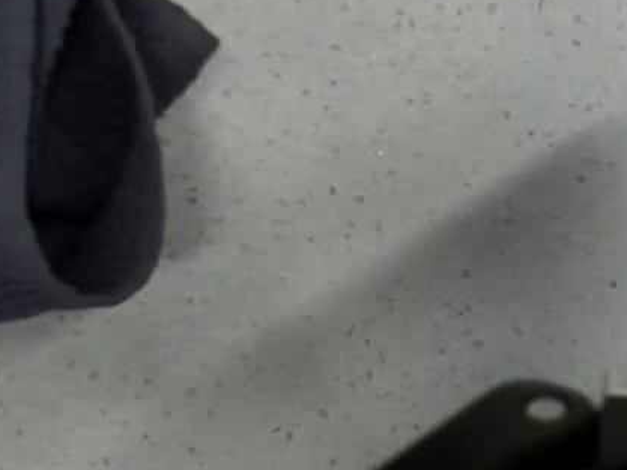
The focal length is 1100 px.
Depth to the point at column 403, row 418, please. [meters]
It's roughly 0.371 meters from the lens.
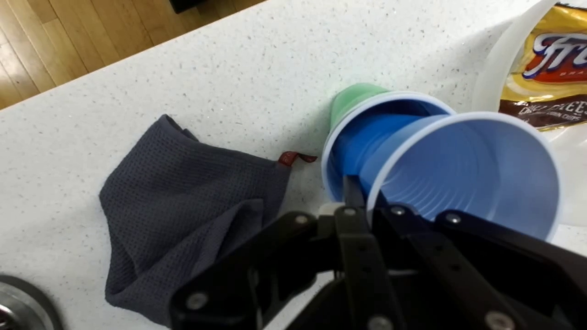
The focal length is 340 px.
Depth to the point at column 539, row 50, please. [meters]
It's roughly 0.272 meters from the lens.
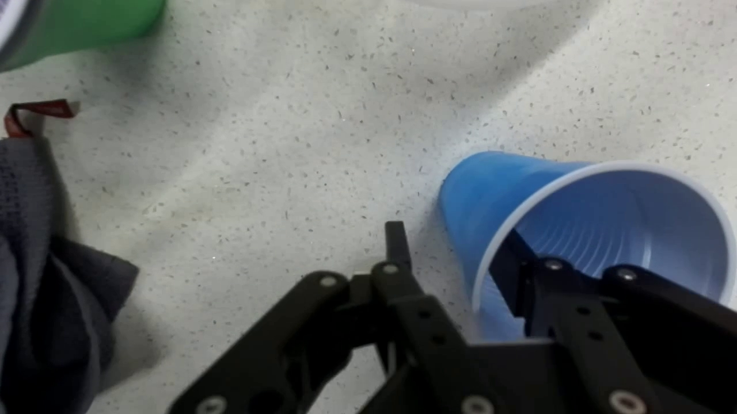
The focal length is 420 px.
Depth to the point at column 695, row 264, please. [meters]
It's roughly 0.159 meters from the lens.
